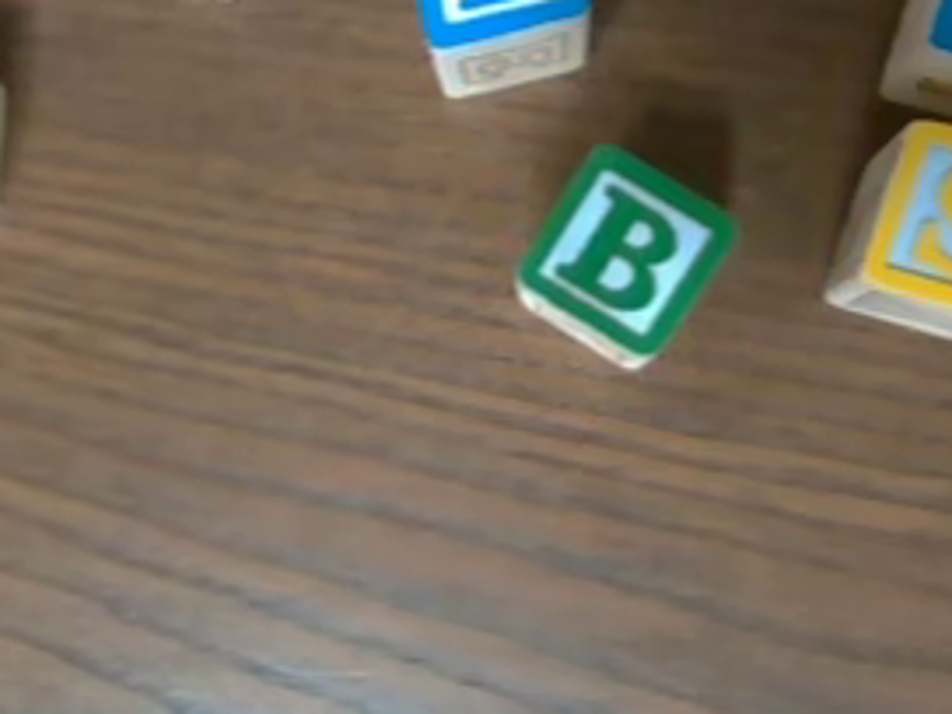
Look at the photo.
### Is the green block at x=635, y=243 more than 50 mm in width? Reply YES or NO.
NO.

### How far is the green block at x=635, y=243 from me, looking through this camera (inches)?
8.1 in.

